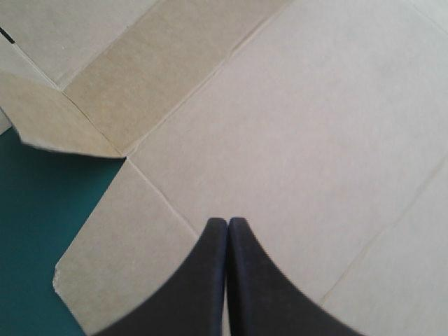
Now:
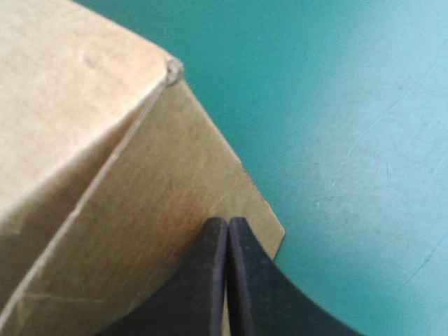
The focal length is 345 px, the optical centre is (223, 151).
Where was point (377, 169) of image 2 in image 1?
[301, 57]
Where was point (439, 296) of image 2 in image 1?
[341, 122]
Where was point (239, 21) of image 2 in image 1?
out of view
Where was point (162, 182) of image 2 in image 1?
out of view
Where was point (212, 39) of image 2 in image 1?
out of view
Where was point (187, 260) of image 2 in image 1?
on the gripper
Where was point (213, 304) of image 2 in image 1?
on the gripper
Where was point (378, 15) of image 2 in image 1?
out of view
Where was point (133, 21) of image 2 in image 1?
out of view
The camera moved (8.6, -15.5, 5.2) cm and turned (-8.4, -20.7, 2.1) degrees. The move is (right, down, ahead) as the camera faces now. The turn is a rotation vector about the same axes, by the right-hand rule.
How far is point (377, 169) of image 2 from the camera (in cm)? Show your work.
Same point in image 1: (301, 57)
Lens distortion: small
Without the rotation = (301, 57) rotated by (8.4, 20.7, -2.1) degrees = (455, -29)
Parallax in y = -29 - 169 = -198 px
Pixels from centre = -29 - 151 = -180 px
Depth = (focal length × move down - pixels from centre × move ahead) / parallax = (345 × (-15.5) - (-180) × 5.2) / (-198) = (-5347.5 - (-936)) / (-198) = -4411.5 / (-198) = 22.3 cm
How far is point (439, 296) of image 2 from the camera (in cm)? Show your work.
Same point in image 1: (341, 122)
Lens distortion: small
Without the rotation = (341, 122) rotated by (8.4, 20.7, -2.1) degrees = (512, 48)
Parallax in y = 48 - 296 = -248 px
Pixels from centre = 48 - 151 = -103 px
Depth = (focal length × move down - pixels from centre × move ahead) / parallax = (345 × (-15.5) - (-103) × 5.2) / (-248) = (-5347.5 - (-535.6)) / (-248) = -4811.9 / (-248) = 19.4 cm
